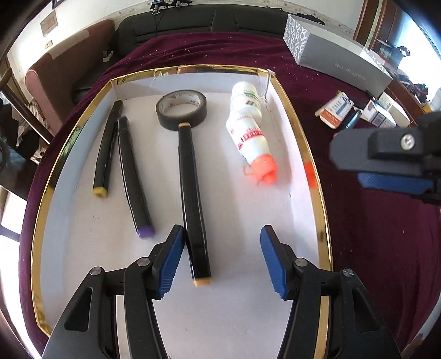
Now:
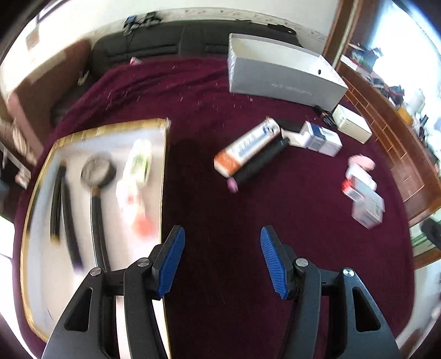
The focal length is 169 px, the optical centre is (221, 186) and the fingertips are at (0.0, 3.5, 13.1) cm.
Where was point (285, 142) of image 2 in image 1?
[358, 114]
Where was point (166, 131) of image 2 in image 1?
[270, 78]
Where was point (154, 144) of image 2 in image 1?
[257, 89]
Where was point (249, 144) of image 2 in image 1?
[338, 107]
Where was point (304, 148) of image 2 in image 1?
[369, 122]
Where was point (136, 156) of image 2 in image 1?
[247, 91]
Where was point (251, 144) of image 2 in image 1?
[340, 108]
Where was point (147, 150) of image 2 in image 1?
[255, 90]
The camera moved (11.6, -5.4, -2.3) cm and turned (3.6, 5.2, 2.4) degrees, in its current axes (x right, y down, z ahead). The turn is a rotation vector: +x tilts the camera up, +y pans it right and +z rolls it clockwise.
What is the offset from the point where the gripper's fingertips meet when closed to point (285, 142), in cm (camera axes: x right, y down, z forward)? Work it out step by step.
Same point in image 1: (358, 114)
Lens distortion: too large to triangulate
Depth by eye ~ 25.5 cm
Right of the camera ~ 10.5 cm
Down from the camera ~ -7.2 cm
From the fingertips = (right, down, depth) - fingertips = (10.5, -7.2, 25.5) - (0.0, 3.5, 13.1) = (10.5, -10.7, 12.4) cm
Between the fingers? no
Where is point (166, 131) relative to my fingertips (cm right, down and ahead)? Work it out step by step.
Same point in image 1: (270, 78)
Lens distortion: too large to triangulate
Depth by eye ~ 21.5 cm
Right of the camera ~ -7.6 cm
Down from the camera ~ -7.7 cm
From the fingertips = (right, down, depth) - fingertips = (-7.6, -7.7, 21.5) - (0.0, 3.5, 13.1) = (-7.6, -11.2, 8.4) cm
Between the fingers? no
